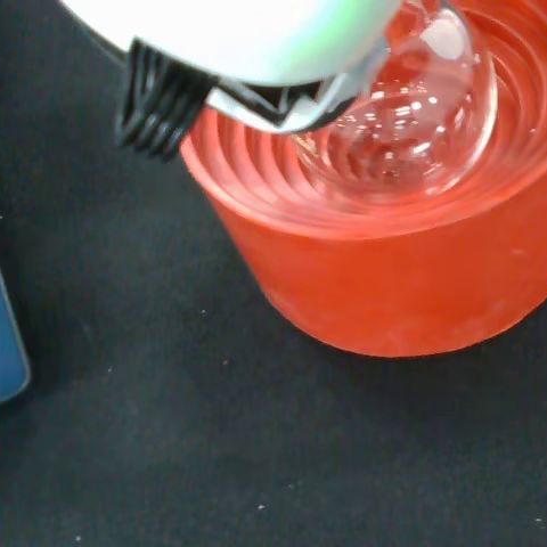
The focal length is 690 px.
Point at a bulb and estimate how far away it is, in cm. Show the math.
Pixel: (413, 136)
Edges: (349, 194), (478, 33)
Size in the image = √((478 − 349)² + (194 − 33)²) = 206 px
Physical size ≈ 4.4 cm
Distance from the camera = focal length × physical size ÷ size in the image = 690 × 4.4 ÷ 206 = 14.7 cm
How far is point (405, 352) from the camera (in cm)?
16.6
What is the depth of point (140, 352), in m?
0.183
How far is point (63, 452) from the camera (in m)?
0.172
